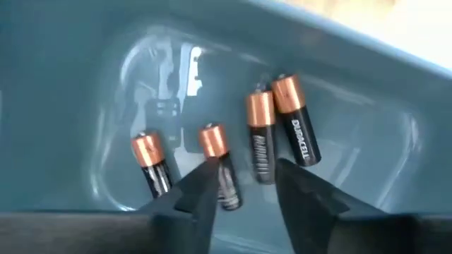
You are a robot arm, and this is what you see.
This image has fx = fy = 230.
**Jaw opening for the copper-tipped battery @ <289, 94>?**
0.012 m

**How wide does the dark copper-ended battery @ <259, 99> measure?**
0.011 m

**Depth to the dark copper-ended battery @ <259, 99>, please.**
0.108 m

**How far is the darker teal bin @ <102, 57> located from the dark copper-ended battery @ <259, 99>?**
0.074 m

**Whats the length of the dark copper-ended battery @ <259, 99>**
0.048 m

